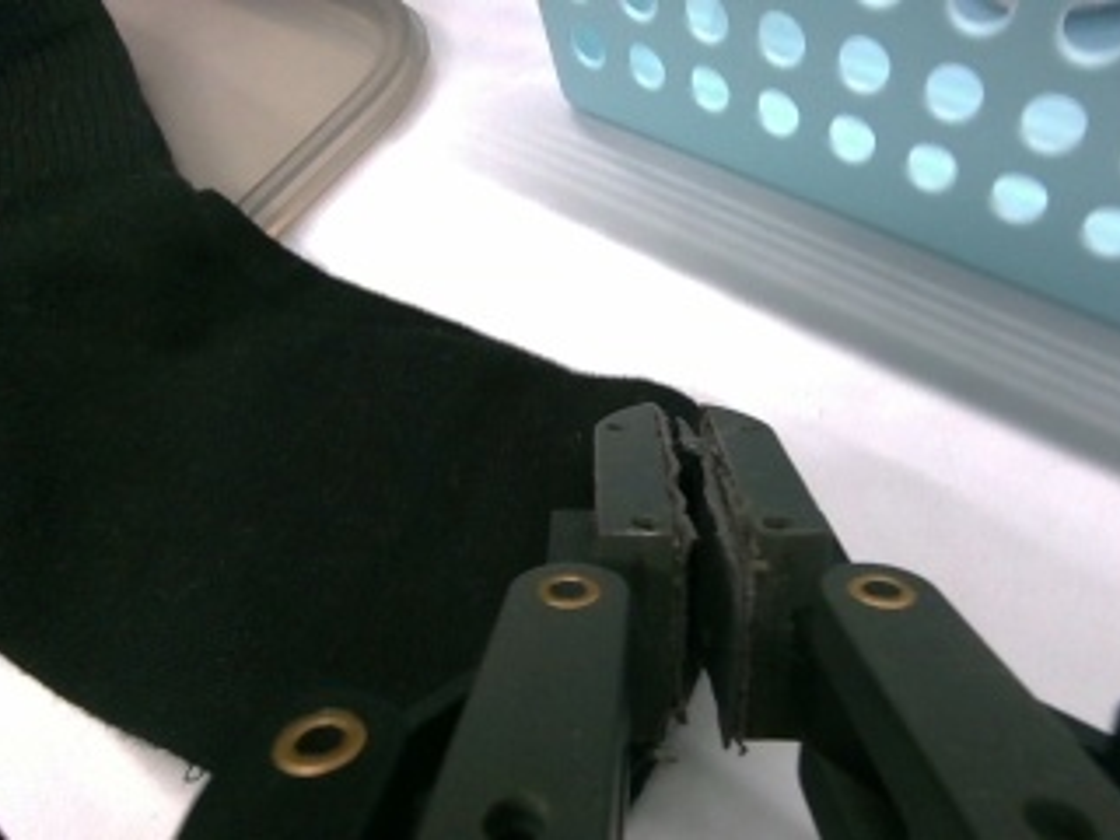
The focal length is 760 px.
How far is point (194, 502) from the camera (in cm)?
12.6
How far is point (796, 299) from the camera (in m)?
0.15
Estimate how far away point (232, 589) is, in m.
0.12
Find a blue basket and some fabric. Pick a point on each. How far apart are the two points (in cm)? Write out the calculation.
Blue basket: at (1100, 145), depth ≈ 10.9 cm
Fabric: at (232, 470), depth ≈ 12.9 cm
Difference across the image ≈ 14.3 cm
Depth difference = 12.9 - 10.9 = 2.0 cm
Total distance = √(difference across the image² + depth difference²) = √(14.3² + 2.0²) = 14.4 cm
